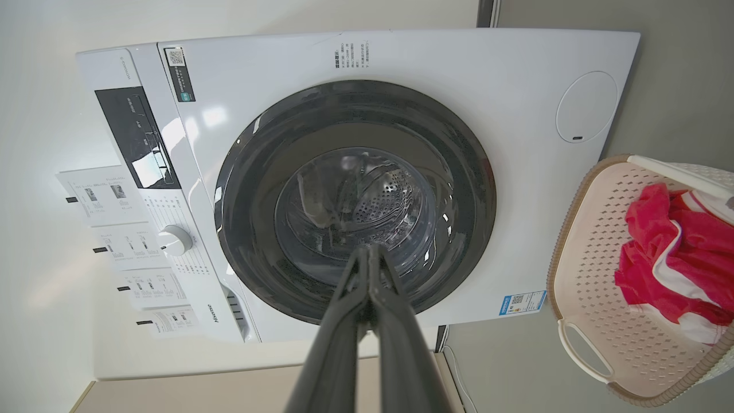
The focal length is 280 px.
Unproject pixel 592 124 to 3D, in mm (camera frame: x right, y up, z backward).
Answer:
(347, 126, -423)

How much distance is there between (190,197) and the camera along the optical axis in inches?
18.54

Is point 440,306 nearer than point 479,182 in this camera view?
No

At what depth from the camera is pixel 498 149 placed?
0.435 m

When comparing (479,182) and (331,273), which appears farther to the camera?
(331,273)

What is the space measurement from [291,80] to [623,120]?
50.8 centimetres

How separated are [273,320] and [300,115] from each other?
1.526 ft

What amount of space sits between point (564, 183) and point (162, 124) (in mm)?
645

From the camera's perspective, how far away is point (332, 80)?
1.222ft

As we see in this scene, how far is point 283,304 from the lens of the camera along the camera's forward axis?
55.8cm

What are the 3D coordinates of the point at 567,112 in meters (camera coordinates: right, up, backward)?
(0.300, 0.140, -0.411)

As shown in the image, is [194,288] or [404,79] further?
[194,288]

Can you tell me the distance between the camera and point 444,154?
0.432m

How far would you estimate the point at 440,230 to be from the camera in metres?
0.533

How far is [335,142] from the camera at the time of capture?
0.420 metres

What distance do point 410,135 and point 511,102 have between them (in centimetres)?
15.0

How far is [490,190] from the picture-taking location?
0.458m
